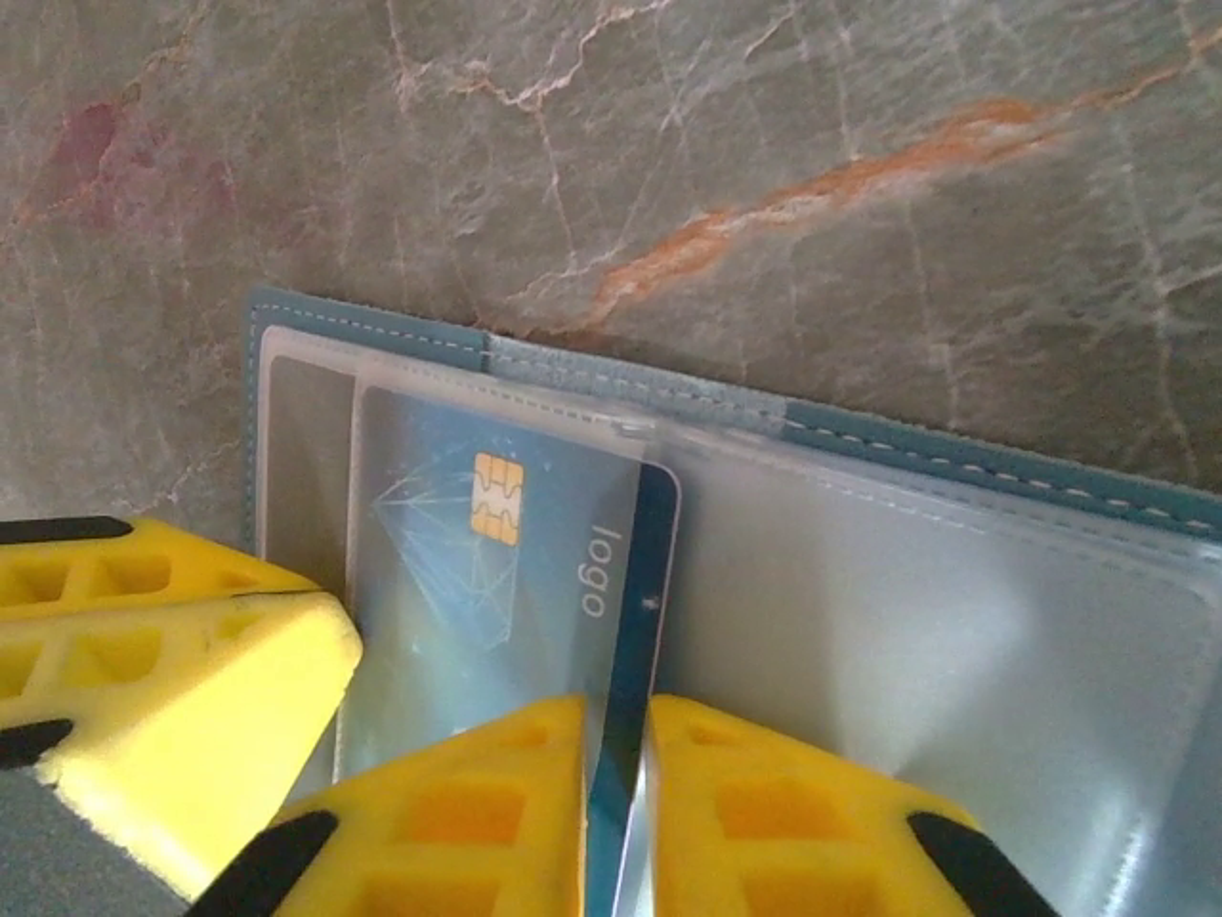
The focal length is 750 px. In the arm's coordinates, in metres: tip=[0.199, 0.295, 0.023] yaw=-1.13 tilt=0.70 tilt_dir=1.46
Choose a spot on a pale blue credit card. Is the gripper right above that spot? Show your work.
Pale blue credit card: at (506, 574)
Spot straight below the gripper: (626, 729)
Error right in the picture ≈ -0.020 m
Error up in the picture ≈ 0.017 m
Picture right, in the arm's axes = (cos(yaw), sin(yaw)) = (cos(-1.13), sin(-1.13)) = (0.427, -0.904)
Picture up, in the arm's axes = (-sin(yaw), cos(yaw)) = (0.904, 0.427)
Move = error right × picture right + error up × picture up = -0.020 × (0.427, -0.904) + 0.017 × (0.904, 0.427) = (0.007, 0.025) m
New position = tip + move = (0.199, 0.295) + (0.007, 0.025) = (0.206, 0.320) m
Length of the move = √(0.007² + 0.025²) = 0.026 m
Lined up (within 0.02 m)? 0.026 ≥ 0.02, so no
